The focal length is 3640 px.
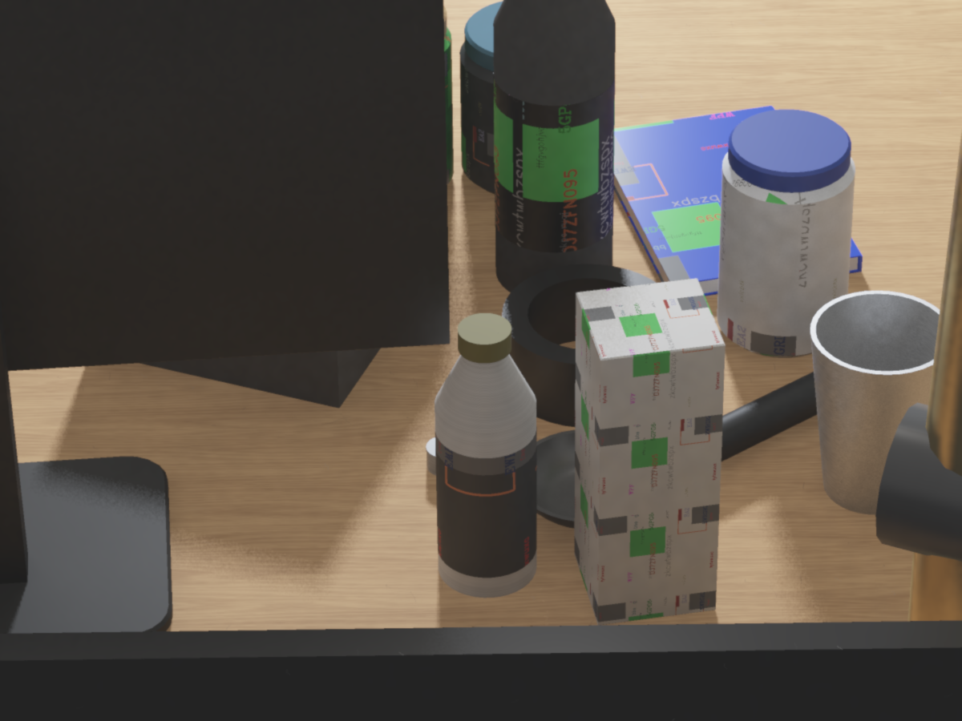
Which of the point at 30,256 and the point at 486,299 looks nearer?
the point at 30,256

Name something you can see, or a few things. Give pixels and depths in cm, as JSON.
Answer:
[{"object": "box", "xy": [648, 449], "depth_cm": 200.8}, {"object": "cup", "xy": [867, 385], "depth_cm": 208.8}]

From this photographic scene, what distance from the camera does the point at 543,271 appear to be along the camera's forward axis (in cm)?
228.0

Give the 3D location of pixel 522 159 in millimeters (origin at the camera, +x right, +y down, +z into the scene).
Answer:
(26, -126, 2276)

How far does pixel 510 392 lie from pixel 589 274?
0.263m

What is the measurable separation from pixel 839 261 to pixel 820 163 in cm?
7.5

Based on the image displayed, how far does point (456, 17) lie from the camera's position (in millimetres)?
2624

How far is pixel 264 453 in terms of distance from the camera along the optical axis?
2.211m

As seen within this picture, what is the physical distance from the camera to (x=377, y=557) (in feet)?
6.986

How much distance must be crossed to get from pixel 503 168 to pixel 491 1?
1.227 ft

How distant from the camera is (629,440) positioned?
78.81 inches

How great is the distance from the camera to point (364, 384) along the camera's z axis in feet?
7.434

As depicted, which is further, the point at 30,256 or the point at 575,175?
the point at 575,175

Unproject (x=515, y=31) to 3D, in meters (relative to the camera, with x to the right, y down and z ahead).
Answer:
(0.021, -0.202, 2.230)

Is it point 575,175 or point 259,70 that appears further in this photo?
point 575,175

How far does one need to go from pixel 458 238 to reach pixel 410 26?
18.61 inches

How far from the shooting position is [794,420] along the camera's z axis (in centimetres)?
221.1

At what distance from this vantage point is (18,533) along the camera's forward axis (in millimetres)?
2077
